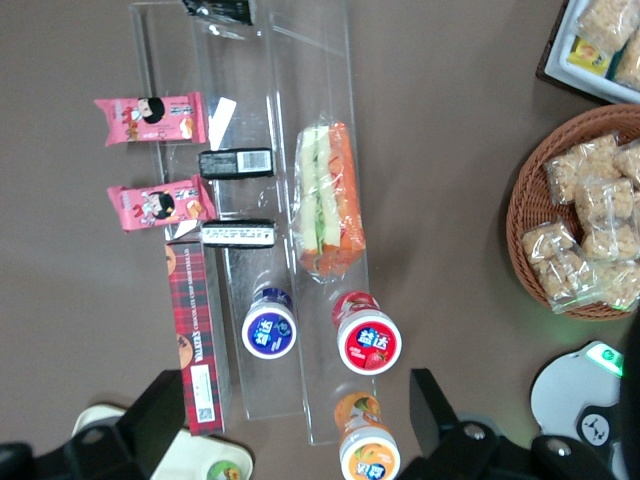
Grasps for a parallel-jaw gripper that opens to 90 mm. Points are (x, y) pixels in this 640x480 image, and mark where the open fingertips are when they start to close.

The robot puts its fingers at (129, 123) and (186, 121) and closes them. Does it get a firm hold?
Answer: No

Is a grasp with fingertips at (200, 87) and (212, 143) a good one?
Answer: No

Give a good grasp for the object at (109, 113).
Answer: [[153, 93], [162, 151]]

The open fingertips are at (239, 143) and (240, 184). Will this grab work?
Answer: Yes

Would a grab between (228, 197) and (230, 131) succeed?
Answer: Yes

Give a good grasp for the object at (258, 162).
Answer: [[239, 140], [242, 188]]

